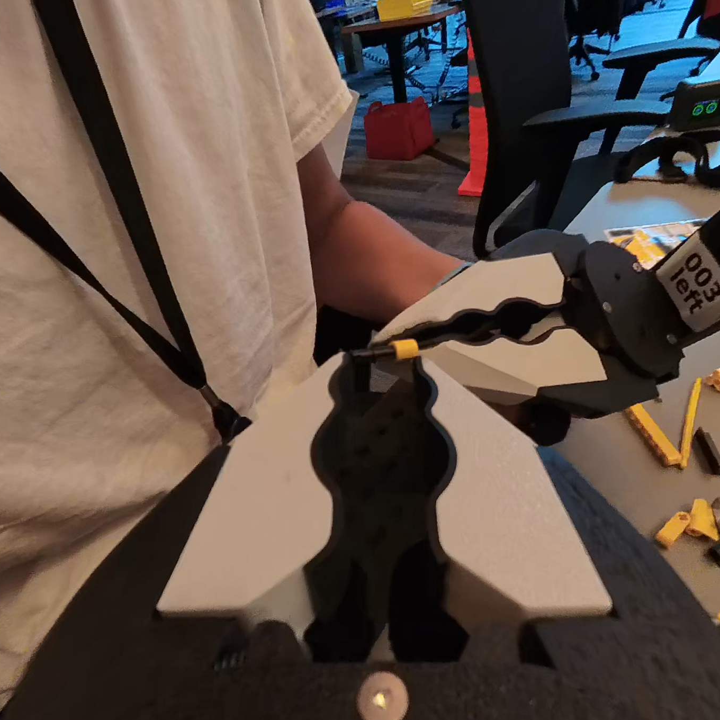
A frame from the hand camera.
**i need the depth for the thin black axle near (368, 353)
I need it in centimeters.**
14.8 cm

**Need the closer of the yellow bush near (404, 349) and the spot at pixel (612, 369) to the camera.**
the yellow bush near (404, 349)

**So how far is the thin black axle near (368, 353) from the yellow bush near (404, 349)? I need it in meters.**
0.012 m

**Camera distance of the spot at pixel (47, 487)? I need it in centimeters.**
23.2 cm

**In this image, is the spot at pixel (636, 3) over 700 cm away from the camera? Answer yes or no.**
no

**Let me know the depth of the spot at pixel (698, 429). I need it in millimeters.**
260 mm

